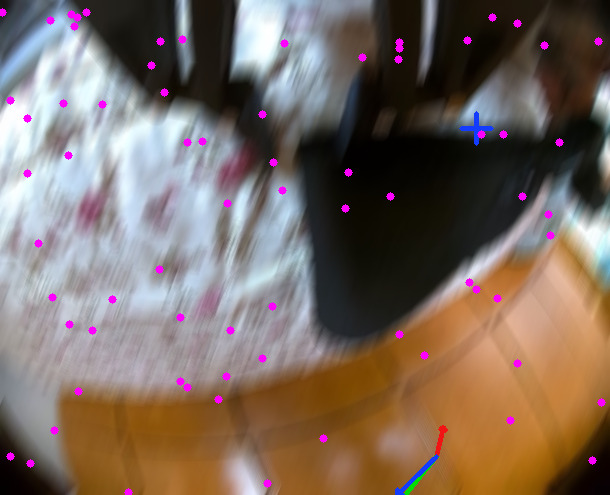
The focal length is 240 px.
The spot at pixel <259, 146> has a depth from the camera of 3.8 in.
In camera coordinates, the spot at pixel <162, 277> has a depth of 5.8 in.
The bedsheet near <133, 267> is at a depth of 5.2 in.
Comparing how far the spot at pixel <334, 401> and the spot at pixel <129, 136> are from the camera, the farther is the spot at pixel <334, 401>.
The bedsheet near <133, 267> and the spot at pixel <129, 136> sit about 3.7 in from each other.
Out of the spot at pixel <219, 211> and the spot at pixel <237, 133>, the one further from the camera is the spot at pixel <219, 211>.
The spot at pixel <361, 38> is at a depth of 3.8 in.
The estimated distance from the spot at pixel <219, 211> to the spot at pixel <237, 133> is 2.4 in.
